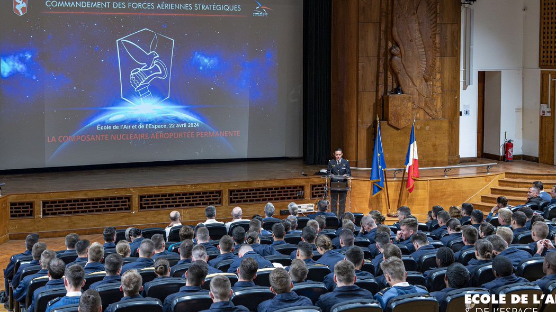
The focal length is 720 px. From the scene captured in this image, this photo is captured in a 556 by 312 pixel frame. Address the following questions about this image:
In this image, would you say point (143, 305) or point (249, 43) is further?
point (249, 43)

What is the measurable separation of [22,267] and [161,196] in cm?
500

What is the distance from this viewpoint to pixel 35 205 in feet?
36.3

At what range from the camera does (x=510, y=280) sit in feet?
17.8

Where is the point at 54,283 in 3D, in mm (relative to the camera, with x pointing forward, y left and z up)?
(5770, 1774, -1016)

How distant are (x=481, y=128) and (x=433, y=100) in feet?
7.35

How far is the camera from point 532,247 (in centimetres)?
689

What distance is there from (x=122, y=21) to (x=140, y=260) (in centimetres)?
720

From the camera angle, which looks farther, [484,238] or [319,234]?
[319,234]

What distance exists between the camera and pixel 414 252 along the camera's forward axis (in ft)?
22.6

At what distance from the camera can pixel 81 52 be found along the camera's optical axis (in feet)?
41.0

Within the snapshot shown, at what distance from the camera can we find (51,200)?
11.1m

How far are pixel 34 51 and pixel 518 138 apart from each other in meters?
9.65

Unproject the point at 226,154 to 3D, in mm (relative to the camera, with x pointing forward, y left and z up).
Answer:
(13700, 978, 35)

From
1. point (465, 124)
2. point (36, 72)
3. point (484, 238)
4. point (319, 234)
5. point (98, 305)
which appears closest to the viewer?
point (98, 305)

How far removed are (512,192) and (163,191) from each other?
612 centimetres

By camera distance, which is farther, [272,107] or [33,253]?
[272,107]

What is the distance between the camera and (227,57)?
13360mm

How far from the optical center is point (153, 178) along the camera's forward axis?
1221 cm

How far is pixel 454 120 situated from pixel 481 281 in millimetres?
8438

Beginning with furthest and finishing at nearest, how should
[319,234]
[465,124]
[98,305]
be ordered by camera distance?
[465,124] > [319,234] > [98,305]

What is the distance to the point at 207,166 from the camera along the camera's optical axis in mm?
13456

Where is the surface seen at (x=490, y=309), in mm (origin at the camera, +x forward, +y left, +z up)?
(5139, -1522, -1101)
